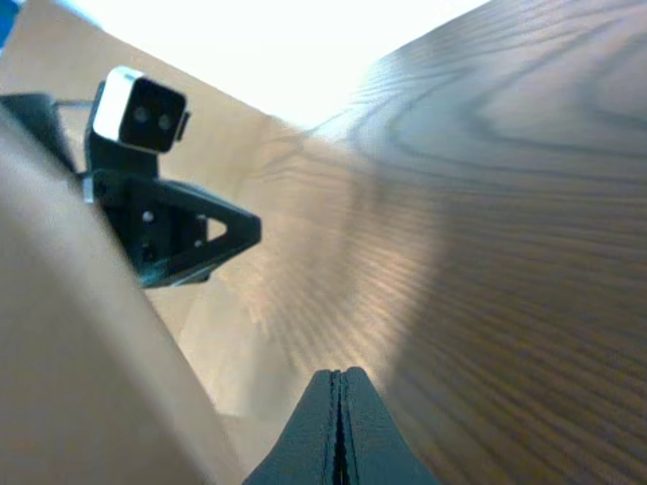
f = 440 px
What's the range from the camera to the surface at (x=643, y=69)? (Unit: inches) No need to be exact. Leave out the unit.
8

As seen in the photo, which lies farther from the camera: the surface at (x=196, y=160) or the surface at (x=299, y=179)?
surface at (x=196, y=160)

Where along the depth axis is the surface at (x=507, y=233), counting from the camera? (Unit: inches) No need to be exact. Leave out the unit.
9

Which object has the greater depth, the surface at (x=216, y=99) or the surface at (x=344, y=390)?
surface at (x=216, y=99)

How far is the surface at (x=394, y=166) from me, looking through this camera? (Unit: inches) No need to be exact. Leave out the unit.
15

